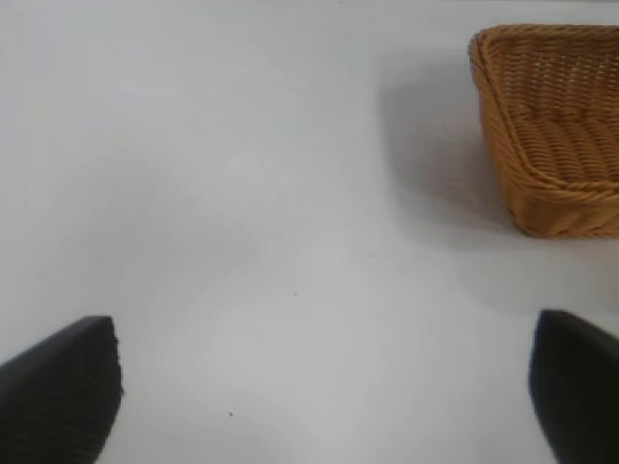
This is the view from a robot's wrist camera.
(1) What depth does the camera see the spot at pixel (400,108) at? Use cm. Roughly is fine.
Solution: That's 56 cm.
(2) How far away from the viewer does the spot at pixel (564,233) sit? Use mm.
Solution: 440 mm, roughly.
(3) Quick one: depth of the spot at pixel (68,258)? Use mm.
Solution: Its depth is about 447 mm.
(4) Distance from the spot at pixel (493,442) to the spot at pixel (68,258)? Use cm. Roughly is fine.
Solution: My estimate is 32 cm.
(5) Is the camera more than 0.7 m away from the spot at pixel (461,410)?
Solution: no
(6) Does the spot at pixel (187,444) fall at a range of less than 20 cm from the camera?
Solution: no
